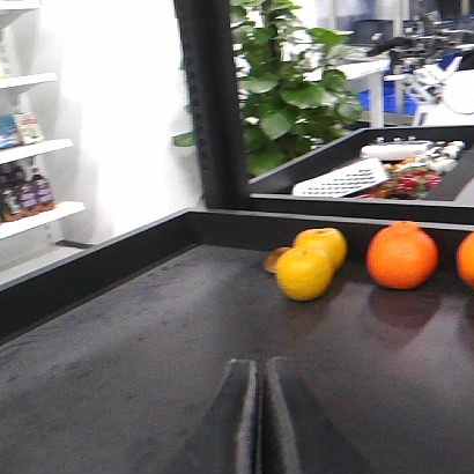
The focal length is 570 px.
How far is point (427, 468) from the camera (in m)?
0.498
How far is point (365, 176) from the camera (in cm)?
131.7
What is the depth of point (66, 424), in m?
0.620
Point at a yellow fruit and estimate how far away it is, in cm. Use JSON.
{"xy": [303, 274], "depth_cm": 81.7}
